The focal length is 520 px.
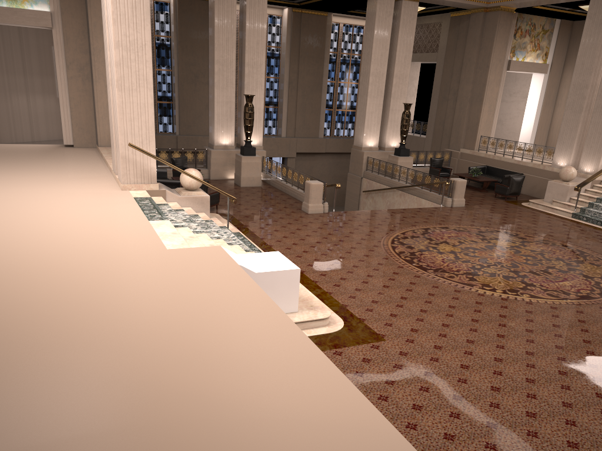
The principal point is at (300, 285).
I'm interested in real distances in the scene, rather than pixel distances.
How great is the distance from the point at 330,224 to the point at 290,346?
8.44 m

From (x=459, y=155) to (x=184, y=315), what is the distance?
18867mm

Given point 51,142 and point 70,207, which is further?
point 51,142

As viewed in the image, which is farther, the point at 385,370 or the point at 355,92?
the point at 355,92

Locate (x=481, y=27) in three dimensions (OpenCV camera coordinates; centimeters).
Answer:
(697, -995, 2003)

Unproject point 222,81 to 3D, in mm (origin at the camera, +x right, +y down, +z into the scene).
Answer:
(-2544, -6605, 16788)

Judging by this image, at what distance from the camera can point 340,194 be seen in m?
28.2

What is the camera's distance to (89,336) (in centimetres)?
472

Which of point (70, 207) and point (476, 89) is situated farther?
point (476, 89)

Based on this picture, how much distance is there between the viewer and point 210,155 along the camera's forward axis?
17296 mm

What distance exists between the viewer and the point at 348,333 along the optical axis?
7293 mm

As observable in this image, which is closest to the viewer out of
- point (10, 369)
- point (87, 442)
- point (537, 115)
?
point (87, 442)

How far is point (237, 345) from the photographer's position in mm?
4748

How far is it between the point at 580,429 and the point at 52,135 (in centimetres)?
2257

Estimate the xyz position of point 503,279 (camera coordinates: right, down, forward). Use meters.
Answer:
(3.85, -0.10, 9.85)

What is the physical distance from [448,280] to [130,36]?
7.47 metres

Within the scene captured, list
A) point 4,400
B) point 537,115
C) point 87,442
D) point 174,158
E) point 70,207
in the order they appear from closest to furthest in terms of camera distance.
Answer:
point 87,442
point 4,400
point 70,207
point 174,158
point 537,115

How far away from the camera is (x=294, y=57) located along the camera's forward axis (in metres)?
24.2

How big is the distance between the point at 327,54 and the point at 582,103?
1256 cm

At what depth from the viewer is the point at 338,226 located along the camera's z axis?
12.8 meters

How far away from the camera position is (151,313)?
5.26m

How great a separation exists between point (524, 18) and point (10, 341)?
22.8 meters

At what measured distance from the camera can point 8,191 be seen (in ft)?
32.3
